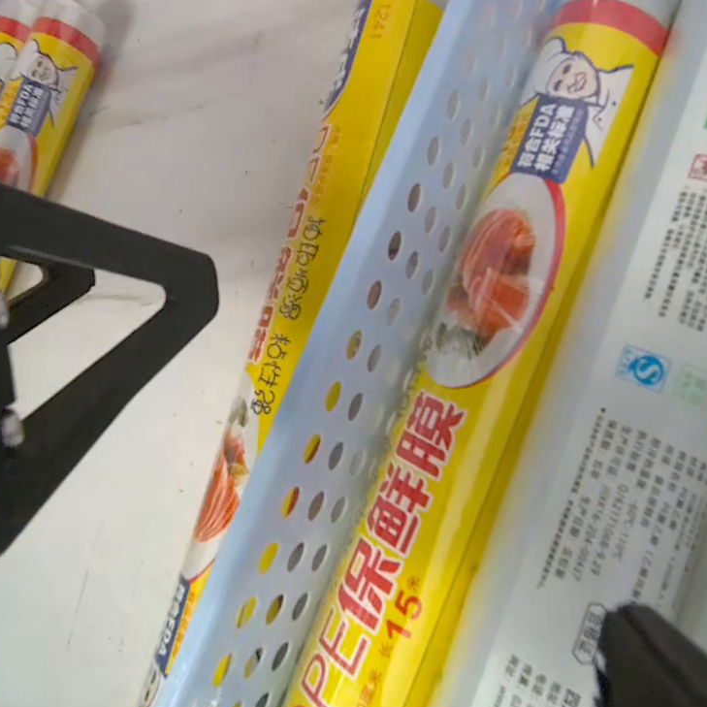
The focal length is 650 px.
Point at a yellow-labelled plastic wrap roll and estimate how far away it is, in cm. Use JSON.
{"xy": [377, 648], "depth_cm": 18.5}
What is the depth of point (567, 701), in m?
0.156
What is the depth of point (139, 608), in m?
0.269
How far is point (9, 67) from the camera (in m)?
0.375
